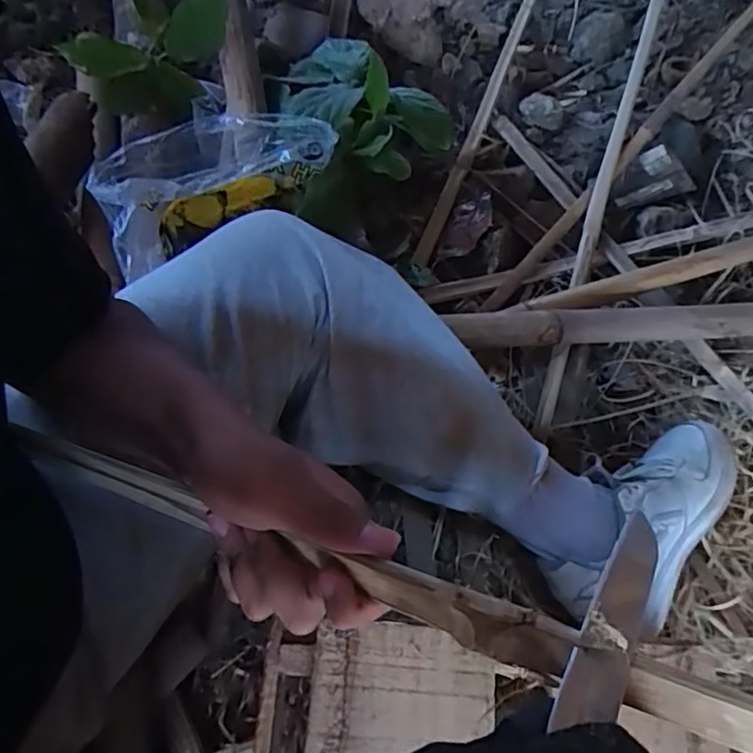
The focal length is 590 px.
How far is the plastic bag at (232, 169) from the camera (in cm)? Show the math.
Endpoints: (114, 249), (337, 134)
Real span ≈ 29.4 cm
Span in the image = √((337 − 114)² + (249 − 134)²) = 251 px
Depth = focal length × real span / span in the image = 590 × 29.4 / 251 = 69.1 cm
